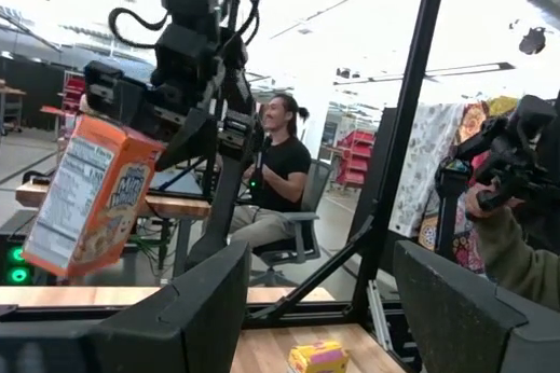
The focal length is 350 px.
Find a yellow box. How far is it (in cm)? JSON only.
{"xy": [317, 360], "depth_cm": 46.9}
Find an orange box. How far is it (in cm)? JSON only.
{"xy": [78, 237], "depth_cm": 26.4}
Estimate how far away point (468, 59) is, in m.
3.681
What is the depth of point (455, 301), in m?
0.073
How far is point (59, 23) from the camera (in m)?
4.658
